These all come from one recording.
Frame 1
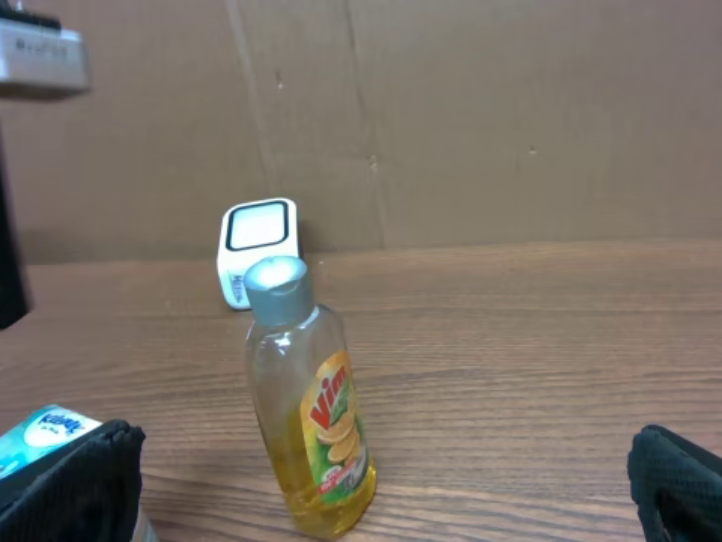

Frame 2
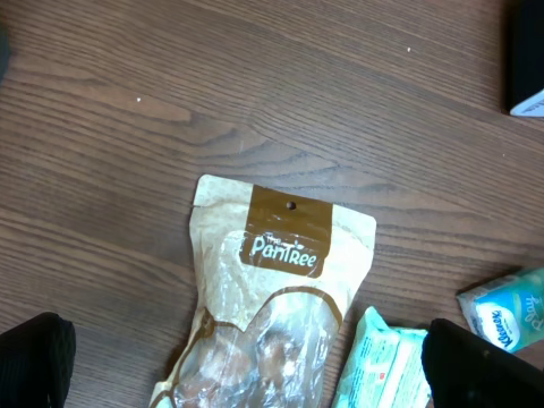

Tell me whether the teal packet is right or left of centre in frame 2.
Right

